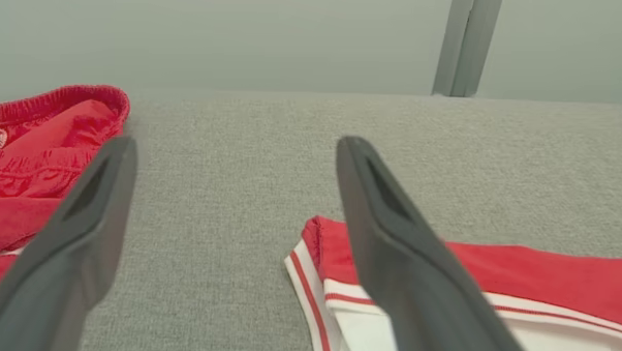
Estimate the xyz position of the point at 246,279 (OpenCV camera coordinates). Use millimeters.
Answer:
(-36, 57, 285)

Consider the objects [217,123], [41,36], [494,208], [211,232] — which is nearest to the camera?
[211,232]

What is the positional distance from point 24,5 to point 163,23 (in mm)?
217

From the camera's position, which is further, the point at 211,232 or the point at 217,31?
the point at 217,31

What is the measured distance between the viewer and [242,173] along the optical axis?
1.198 ft

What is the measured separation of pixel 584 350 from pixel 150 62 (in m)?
0.683

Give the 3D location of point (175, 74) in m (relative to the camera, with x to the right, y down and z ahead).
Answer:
(-0.215, -0.162, 0.783)

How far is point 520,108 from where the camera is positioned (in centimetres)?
52.1

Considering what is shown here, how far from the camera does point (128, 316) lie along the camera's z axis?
25.4 centimetres

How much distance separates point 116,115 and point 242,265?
188 mm

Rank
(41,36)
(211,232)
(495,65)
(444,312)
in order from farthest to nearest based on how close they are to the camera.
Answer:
(495,65)
(41,36)
(211,232)
(444,312)

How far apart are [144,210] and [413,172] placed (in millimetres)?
195

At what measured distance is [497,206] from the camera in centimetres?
36.2

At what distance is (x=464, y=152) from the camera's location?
42.3 centimetres

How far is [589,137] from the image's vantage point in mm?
473

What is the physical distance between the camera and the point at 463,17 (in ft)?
2.632

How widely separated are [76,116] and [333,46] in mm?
513

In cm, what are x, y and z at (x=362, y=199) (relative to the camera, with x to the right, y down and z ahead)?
(0.9, 0.4, 9.5)

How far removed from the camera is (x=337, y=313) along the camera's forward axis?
25.4 centimetres

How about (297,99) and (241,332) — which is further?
(297,99)

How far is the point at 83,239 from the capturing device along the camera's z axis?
73 mm

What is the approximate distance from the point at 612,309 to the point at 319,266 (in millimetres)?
136

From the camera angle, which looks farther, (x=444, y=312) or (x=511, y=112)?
(x=511, y=112)
